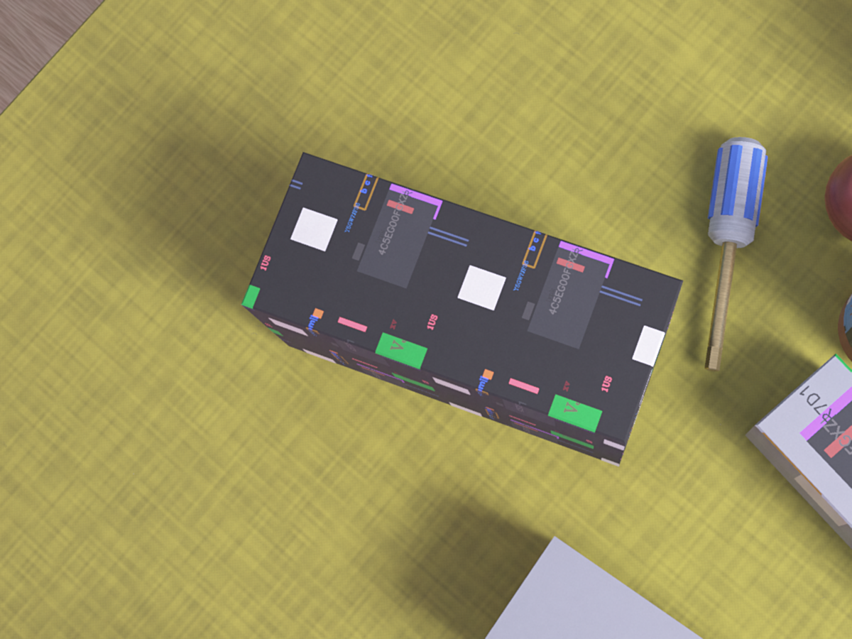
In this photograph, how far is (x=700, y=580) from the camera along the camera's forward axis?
605 mm

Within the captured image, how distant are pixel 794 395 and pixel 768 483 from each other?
51 mm

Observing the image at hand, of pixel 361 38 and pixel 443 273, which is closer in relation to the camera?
pixel 443 273

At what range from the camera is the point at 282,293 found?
0.552 meters

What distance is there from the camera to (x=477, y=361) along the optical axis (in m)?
0.538

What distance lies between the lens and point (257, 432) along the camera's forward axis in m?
0.639

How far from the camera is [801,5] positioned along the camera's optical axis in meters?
0.651

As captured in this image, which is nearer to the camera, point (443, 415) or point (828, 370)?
point (828, 370)

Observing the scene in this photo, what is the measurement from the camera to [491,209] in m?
0.648

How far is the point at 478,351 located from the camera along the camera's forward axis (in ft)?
1.769

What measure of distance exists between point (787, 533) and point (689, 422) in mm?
63

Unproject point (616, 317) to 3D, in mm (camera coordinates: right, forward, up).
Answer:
(73, 536, 1)

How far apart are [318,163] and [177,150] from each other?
134mm

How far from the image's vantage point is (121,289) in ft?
2.164

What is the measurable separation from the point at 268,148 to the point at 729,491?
0.265 m

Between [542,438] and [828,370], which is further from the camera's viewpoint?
[542,438]

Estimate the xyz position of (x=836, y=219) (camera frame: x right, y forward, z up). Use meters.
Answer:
(0.177, 0.604, 0.043)
